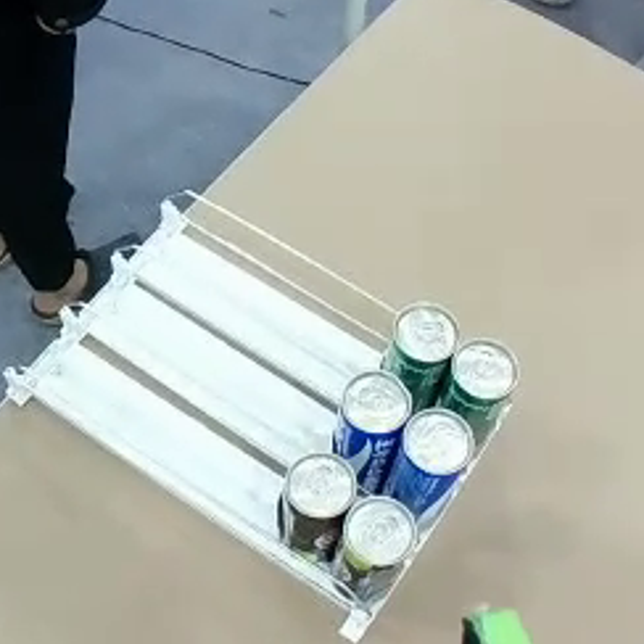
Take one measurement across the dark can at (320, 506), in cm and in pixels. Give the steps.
True size ≈ 4.7 cm
Opposite edges: (283, 493), (345, 515)
Apparent size = √((345 - 283)² + (515 - 493)²) = 66 px
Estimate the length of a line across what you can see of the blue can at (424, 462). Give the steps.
True size ≈ 4.9 cm
Opposite edges: (401, 449), (459, 482)
Apparent size = √((459 - 401)² + (482 - 449)²) = 67 px
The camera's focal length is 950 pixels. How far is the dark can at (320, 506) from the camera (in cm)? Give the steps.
Distance from the camera = focal length · true size / apparent size = 950 · 4.7 / 66 = 67.7 cm
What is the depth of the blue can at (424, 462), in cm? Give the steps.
Distance from the camera = focal length · true size / apparent size = 950 · 4.9 / 67 = 69.5 cm
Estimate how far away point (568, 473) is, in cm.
79.8
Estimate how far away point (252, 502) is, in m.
0.792
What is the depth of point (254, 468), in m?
0.807
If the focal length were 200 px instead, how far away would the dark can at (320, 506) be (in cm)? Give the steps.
Distance from the camera = focal length · true size / apparent size = 200 · 4.7 / 66 = 14.2 cm
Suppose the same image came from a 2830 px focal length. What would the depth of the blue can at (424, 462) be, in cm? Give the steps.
Distance from the camera = focal length · true size / apparent size = 2830 · 4.9 / 67 = 207.0 cm
